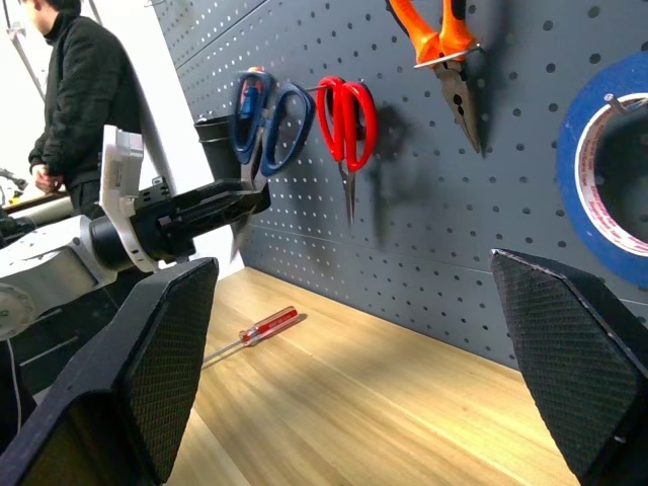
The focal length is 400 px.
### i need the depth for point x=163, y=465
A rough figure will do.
In this image, the depth of point x=163, y=465 is roughly 7cm.

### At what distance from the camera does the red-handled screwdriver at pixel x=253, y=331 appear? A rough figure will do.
From the viewpoint of this photo, the red-handled screwdriver at pixel x=253, y=331 is 56cm away.

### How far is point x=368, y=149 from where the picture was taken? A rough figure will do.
Relative to the camera, point x=368, y=149 sits at a depth of 37cm.

